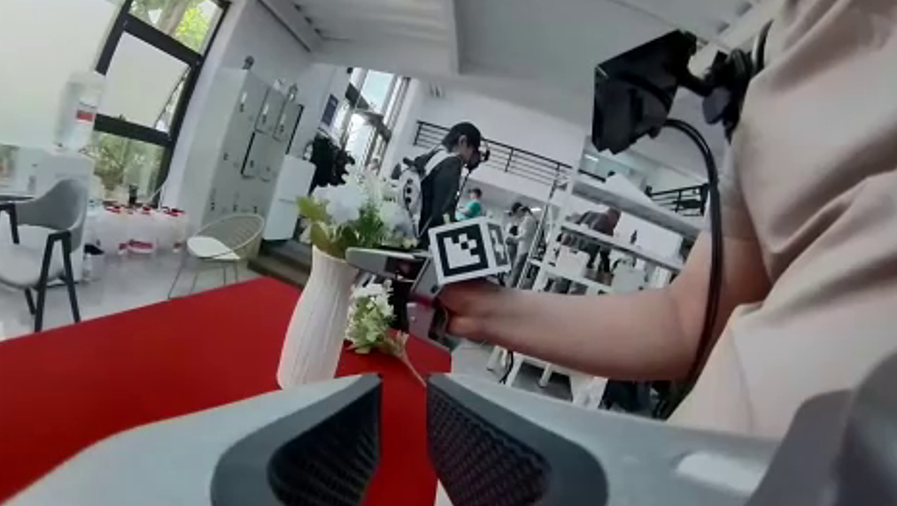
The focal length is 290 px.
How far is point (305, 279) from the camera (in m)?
2.970
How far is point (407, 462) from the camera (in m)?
0.348
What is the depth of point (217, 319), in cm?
53.0
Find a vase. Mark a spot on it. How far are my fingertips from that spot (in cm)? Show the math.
Where the fingertips would meet: at (432, 365), depth ≈ 11.0 cm
Vase: at (317, 321), depth ≈ 40.0 cm
Forward = object depth − fingertip depth = 40.0 − 11.0 = 29.0 cm
Right of the fingertips ≈ -14.5 cm
Down from the fingertips ≈ 7.8 cm
Total distance = √(forward² + right² + down²) = √(29.0² + (-14.5)² + 7.8²) = 33.3 cm
